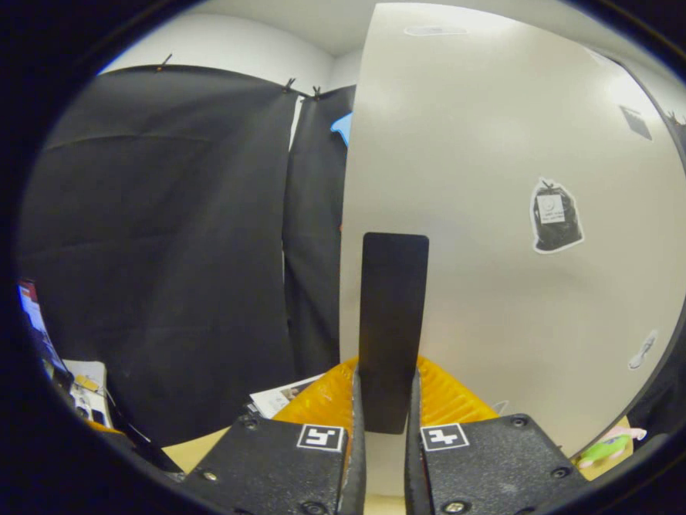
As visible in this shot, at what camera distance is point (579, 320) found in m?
0.116

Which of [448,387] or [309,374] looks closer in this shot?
[448,387]

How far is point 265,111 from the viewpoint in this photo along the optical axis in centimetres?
73.3

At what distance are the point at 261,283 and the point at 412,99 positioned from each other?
79.4cm

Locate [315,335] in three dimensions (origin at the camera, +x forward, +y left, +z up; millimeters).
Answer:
(864, 109, -322)

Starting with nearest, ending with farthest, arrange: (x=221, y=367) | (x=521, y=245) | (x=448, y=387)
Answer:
(x=448, y=387), (x=521, y=245), (x=221, y=367)

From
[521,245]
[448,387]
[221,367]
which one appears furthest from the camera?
[221,367]

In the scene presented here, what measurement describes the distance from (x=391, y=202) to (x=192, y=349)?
96.2 centimetres

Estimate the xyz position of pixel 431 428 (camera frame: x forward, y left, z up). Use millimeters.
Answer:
(67, -30, -73)

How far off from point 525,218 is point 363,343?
5.59 inches

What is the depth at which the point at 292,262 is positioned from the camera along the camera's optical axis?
87.9 cm

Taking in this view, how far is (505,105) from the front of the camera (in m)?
0.130

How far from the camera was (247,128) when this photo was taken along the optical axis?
2.355 feet

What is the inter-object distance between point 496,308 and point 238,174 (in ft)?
2.783

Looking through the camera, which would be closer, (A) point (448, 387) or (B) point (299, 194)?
(A) point (448, 387)

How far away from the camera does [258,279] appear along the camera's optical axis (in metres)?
0.824

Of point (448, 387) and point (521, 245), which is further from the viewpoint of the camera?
point (521, 245)

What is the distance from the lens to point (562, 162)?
11.9 centimetres

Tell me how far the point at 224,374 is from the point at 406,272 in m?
0.918

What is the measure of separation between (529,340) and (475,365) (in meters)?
0.046

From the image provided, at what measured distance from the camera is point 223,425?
2.350ft

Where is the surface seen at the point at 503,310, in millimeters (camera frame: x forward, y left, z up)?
(138, -108, -41)

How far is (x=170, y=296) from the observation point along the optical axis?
2.536ft
